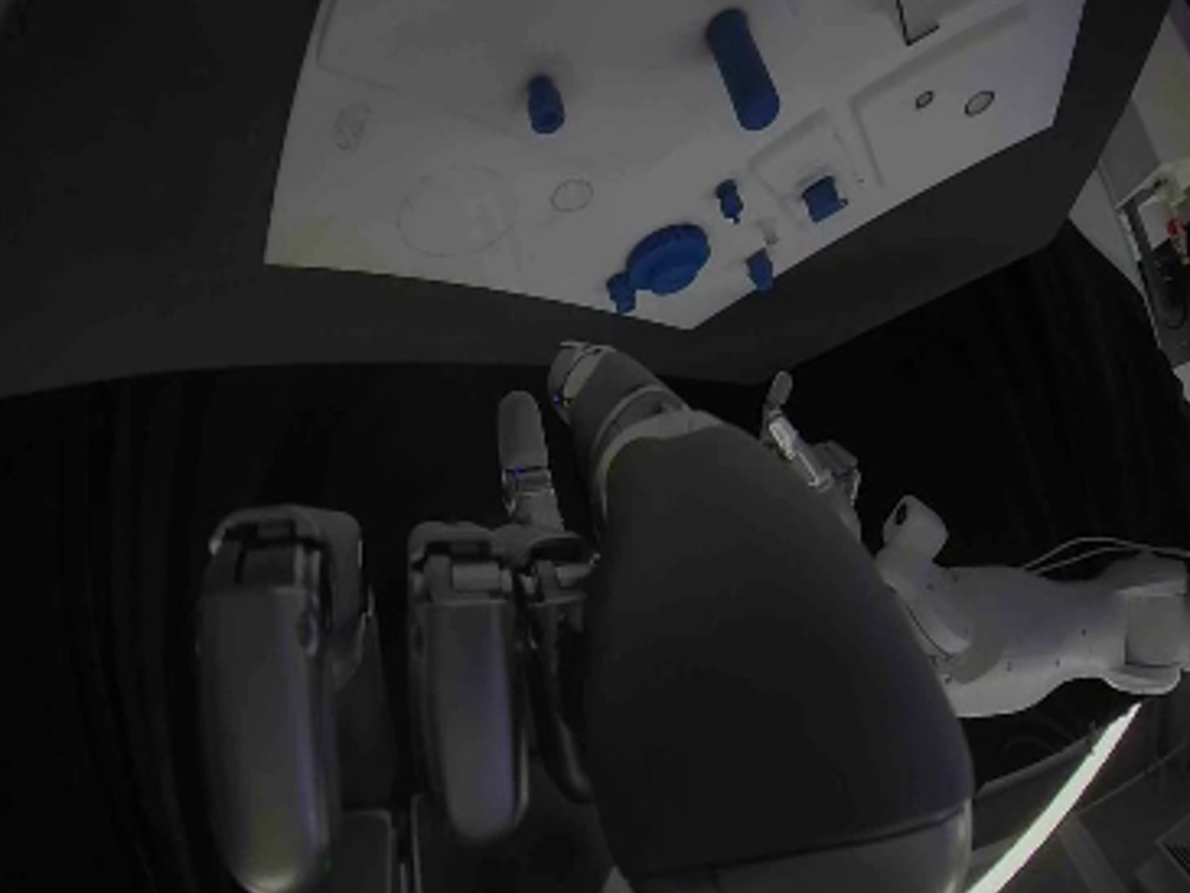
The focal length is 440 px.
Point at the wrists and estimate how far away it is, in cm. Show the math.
Location: (653, 265)
Endpoints: (612, 289), (708, 241)
Apparent size = sqrt((708 - 612)^2 + (289 - 241)^2) = 107 px
Real size: about 7.6 cm
Distance = focal length * real size / apparent size = 440 * 7.6 / 107 = 31.3 cm
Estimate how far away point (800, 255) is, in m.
0.369
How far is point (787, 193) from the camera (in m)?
0.259
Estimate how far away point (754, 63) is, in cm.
12.5
